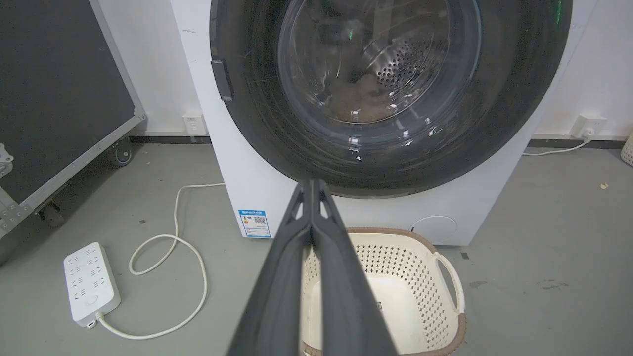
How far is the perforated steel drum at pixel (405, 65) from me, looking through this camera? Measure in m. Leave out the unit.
0.396
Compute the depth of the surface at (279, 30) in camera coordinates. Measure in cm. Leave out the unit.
36.4
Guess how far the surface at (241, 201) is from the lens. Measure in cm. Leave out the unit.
58.8
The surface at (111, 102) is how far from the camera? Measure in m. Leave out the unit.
0.909
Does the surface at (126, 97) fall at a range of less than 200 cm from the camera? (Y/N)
Y
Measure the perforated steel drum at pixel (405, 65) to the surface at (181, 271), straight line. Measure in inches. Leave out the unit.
28.1
